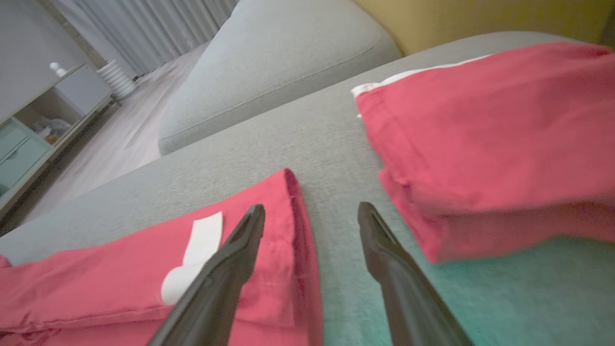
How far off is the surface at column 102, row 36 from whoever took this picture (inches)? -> 109.7 in
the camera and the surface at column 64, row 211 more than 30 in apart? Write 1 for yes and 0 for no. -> 0
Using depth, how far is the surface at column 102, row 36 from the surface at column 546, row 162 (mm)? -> 4231 mm
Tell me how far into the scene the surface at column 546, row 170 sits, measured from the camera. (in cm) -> 8.7 cm
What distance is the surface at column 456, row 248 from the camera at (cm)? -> 10.2 cm
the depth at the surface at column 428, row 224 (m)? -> 0.116 m
